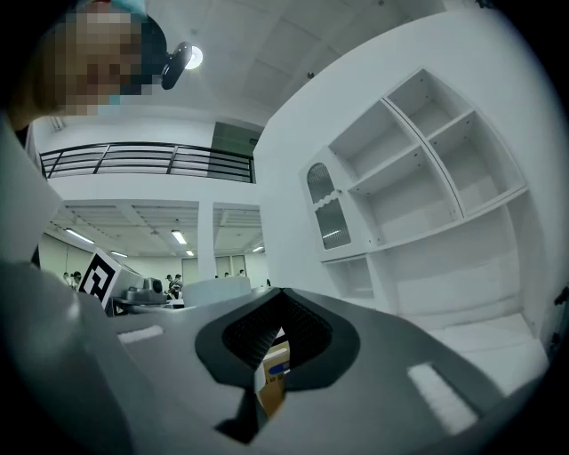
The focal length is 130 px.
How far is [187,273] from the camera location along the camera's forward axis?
185.56 inches

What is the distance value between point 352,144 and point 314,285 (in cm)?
112.6

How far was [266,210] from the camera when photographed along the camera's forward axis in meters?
1.996

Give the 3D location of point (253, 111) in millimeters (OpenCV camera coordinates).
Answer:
(-853, -3225, 3082)

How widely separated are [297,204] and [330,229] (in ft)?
2.302

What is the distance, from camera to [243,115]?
2868 mm

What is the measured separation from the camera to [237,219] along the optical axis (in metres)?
2.799

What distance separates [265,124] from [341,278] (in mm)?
3979

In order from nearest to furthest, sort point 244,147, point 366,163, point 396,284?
point 396,284
point 366,163
point 244,147

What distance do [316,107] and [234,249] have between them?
5.138 metres

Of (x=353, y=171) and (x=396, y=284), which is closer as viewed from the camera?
(x=396, y=284)

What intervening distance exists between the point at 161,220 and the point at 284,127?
3018mm

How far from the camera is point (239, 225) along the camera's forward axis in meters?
3.166

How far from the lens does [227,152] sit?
2.483 meters

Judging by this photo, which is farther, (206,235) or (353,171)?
(206,235)

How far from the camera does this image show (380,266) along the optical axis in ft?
1.855

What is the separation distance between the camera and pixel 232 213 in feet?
8.347

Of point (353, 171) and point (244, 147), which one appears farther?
point (244, 147)

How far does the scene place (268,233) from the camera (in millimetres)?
1906

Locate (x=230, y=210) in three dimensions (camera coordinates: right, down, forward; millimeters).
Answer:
(-976, -285, 2359)

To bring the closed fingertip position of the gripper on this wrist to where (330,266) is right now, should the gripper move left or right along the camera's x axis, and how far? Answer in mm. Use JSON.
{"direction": "right", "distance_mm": 277}

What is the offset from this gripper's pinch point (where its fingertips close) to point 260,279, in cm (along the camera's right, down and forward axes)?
(-100.3, 220.8, 528.1)

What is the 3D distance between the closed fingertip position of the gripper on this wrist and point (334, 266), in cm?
75.7

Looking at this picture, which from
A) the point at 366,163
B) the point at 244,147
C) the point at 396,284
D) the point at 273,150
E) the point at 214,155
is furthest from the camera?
the point at 244,147

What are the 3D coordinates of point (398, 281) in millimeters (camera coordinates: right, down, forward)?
(622, 302, 570)

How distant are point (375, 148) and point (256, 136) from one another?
4335 millimetres

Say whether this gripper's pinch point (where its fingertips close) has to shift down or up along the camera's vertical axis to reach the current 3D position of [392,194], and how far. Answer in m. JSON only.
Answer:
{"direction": "up", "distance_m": 0.227}
